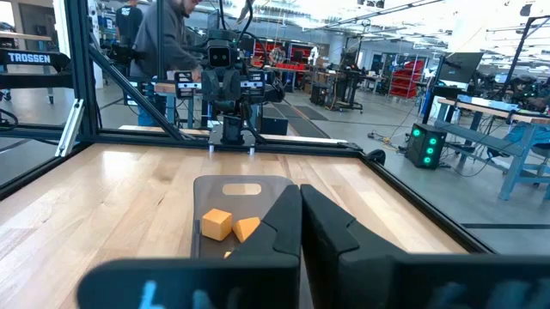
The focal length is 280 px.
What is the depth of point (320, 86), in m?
5.50
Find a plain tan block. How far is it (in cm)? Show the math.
Pixel: (216, 219)
Endpoints: (202, 220), (230, 228)
Apparent size = sqrt((230 - 202)**2 + (228 - 220)**2) = 29 px
Physical size ~ 4.1 cm
Depth = focal length * physical size / apparent size = 280 * 4.1 / 29 = 39.6 cm
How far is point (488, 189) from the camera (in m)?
3.01
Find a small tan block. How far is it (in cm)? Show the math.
Pixel: (245, 226)
Endpoints: (236, 235), (254, 217)
Apparent size = sqrt((254 - 236)**2 + (235 - 217)**2) = 25 px
Physical size ~ 3.5 cm
Depth = focal length * physical size / apparent size = 280 * 3.5 / 25 = 39.2 cm
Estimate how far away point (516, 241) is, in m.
2.09
